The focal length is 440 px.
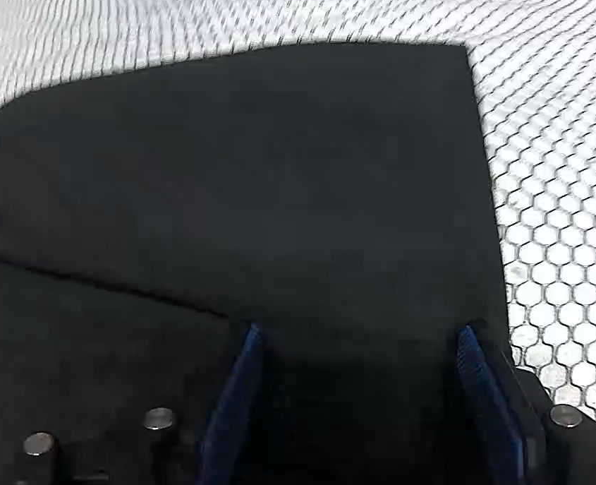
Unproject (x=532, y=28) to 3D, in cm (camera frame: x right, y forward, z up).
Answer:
(12.7, 19.2, 11.9)

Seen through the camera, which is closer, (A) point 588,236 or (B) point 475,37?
(A) point 588,236

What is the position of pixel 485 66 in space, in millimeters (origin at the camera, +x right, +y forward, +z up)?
(86, 175, 82)

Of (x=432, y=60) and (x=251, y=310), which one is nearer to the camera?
(x=251, y=310)

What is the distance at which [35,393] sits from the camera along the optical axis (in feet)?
0.404

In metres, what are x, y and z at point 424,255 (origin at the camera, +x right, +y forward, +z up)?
(0.040, 0.132, -0.004)

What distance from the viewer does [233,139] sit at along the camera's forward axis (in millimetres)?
166

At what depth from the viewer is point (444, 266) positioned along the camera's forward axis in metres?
0.129

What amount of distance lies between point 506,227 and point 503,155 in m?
0.032

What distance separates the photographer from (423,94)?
16.8 cm

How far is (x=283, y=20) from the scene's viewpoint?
0.213 metres

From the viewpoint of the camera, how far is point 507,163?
0.143m

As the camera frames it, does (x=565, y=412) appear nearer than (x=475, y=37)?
Yes

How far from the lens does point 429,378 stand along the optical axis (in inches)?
4.44

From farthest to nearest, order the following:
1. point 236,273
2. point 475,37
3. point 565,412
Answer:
point 475,37 → point 236,273 → point 565,412

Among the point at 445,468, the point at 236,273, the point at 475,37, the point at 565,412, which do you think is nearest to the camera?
the point at 565,412

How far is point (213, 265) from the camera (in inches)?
5.50

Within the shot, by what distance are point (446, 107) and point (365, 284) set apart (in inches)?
3.35

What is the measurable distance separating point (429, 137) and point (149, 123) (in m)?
0.118

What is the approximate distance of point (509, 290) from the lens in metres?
0.120

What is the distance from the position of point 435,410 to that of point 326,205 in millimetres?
76

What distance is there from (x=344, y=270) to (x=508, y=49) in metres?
0.146

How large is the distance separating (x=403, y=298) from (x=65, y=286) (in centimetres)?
12.0
